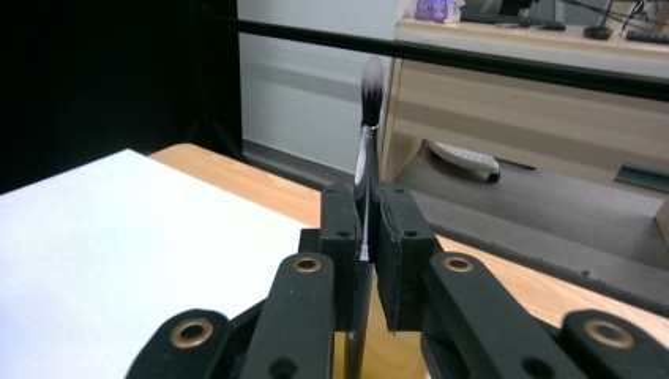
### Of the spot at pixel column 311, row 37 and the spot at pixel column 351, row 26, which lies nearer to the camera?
the spot at pixel column 311, row 37

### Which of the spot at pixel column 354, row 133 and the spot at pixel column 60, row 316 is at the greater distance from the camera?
the spot at pixel column 354, row 133

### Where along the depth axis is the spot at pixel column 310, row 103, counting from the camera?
1.57 meters

